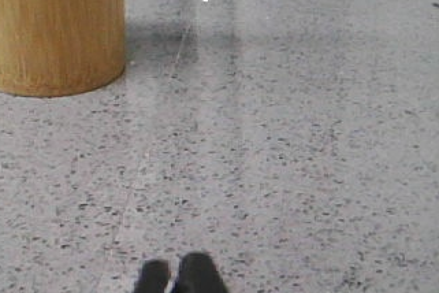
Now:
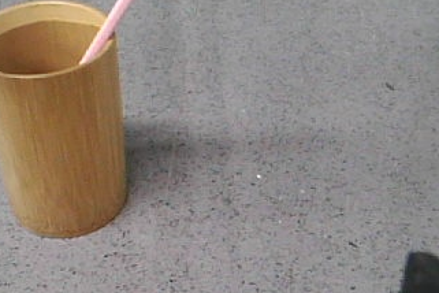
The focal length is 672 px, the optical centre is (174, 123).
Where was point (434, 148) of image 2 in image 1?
out of view
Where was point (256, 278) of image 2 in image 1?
[286, 135]
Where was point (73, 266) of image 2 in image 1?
[49, 118]
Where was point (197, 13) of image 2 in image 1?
out of view
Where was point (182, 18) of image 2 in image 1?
out of view
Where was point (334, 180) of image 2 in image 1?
[380, 66]
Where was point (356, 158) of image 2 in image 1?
[405, 51]
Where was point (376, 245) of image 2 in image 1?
out of view
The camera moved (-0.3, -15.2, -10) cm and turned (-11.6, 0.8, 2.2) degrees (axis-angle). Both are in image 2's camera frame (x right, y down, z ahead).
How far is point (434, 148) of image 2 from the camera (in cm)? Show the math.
Same point in image 1: out of view, so can't triangulate
Depth ≈ 49.0 cm
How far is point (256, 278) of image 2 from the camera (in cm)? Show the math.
Same point in image 1: (286, 135)
Lens distortion: small
Corrected for the turn = (286, 135) rotated by (11.6, -0.8, -2.2) degrees = (276, -7)
Parallax in y = -7 − 278 = -285 px
Pixels from centre = -7 − 123 = -130 px
Depth = (focal length × move down − pixels from centre × move ahead) / parallax = (672 × (-15.2) − (-130) × (-10)) / (-285) = (-10214.4 − 1300) / (-285) = -11514.4 / (-285) = 40.4 cm
